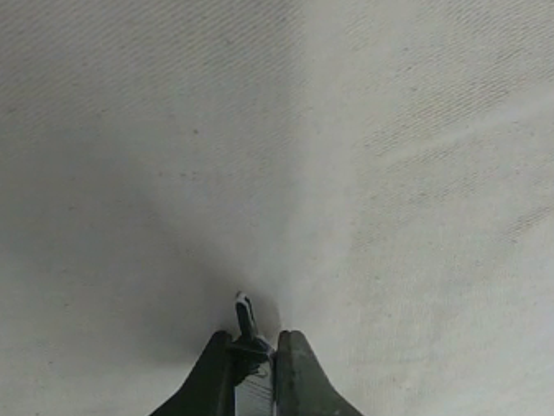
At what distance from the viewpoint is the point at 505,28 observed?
0.400 feet

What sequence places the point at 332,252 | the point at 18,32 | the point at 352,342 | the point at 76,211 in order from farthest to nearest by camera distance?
1. the point at 352,342
2. the point at 332,252
3. the point at 76,211
4. the point at 18,32

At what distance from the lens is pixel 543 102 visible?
134mm

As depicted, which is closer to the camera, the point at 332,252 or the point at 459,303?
the point at 332,252

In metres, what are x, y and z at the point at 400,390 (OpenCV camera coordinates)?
(0.033, 0.048, 0.186)

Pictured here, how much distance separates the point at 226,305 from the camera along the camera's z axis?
148mm

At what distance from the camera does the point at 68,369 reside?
14.9 centimetres

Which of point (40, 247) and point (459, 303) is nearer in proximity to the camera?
point (40, 247)

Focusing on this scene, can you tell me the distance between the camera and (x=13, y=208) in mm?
120

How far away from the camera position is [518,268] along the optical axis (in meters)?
0.164

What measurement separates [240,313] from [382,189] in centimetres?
3.9

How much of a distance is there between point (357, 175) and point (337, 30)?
0.099 feet

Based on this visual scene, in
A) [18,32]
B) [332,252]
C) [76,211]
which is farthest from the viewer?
[332,252]

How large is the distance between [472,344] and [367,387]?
0.029 m

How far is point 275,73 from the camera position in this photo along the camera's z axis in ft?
0.380

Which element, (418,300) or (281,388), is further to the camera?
(418,300)

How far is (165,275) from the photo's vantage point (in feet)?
0.453

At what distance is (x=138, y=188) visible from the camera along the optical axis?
123 mm

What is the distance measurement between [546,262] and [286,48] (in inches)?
3.50

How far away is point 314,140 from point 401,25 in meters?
0.024

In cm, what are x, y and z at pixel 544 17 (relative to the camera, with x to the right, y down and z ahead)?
(4.5, -3.2, 12.2)

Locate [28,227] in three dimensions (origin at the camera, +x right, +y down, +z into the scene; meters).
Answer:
(-0.043, 0.003, 0.123)
